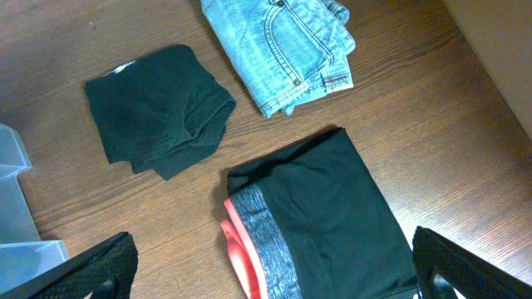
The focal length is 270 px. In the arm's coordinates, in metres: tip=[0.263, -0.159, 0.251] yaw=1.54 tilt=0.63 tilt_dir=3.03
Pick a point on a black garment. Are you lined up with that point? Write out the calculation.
Black garment: pixel (326, 203)
Going straight down, the gripper lands at: (254, 216)
Offset right in the picture ~ 0.090 m
Offset up in the picture ~ 0.015 m
Picture right, in the arm's axes = (cos(yaw), sin(yaw)) = (cos(1.54), sin(1.54)) = (0.031, 1.000)
Picture up, in the arm's axes = (-sin(yaw), cos(yaw)) = (-1.000, 0.031)
Move = offset right * picture right + offset up * picture up = 0.090 * (0.031, 1.000) + 0.015 * (-1.000, 0.031) = (-0.012, 0.090) m
New position = tip + move = (0.263, -0.159) + (-0.012, 0.090) = (0.251, -0.069) m
Length of the move = sqrt((-0.012)**2 + 0.090**2) = 0.091 m
Lined up (within 0.02 m)? 0.091 >= 0.02, so no
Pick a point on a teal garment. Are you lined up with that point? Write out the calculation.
Teal garment: pixel (161, 104)
Going straight down, the gripper lands at: (254, 216)
Offset right in the picture ~ -0.117 m
Offset up in the picture ~ 0.135 m
Picture right, in the arm's axes = (cos(yaw), sin(yaw)) = (cos(1.54), sin(1.54)) = (0.031, 1.000)
Picture up, in the arm's axes = (-sin(yaw), cos(yaw)) = (-1.000, 0.031)
Move = offset right * picture right + offset up * picture up = -0.117 * (0.031, 1.000) + 0.135 * (-1.000, 0.031) = (-0.139, -0.113) m
New position = tip + move = (0.263, -0.159) + (-0.139, -0.113) = (0.124, -0.272) m
Length of the move = sqrt((-0.139)**2 + (-0.113)**2) = 0.179 m
Lined up (within 0.02 m)? 0.179 >= 0.02, so no
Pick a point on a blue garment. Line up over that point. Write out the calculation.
Blue garment: pixel (287, 41)
Going straight down, the gripper lands at: (254, 216)
Offset right in the picture ~ 0.040 m
Offset up in the picture ~ 0.221 m
Picture right, in the arm's axes = (cos(yaw), sin(yaw)) = (cos(1.54), sin(1.54)) = (0.031, 1.000)
Picture up, in the arm's axes = (-sin(yaw), cos(yaw)) = (-1.000, 0.031)
Move = offset right * picture right + offset up * picture up = 0.040 * (0.031, 1.000) + 0.221 * (-1.000, 0.031) = (-0.220, 0.047) m
New position = tip + move = (0.263, -0.159) + (-0.220, 0.047) = (0.043, -0.112) m
Length of the move = sqrt((-0.220)**2 + 0.047**2) = 0.225 m
Lined up already (within 0.02 m)? 0.225 >= 0.02, so no
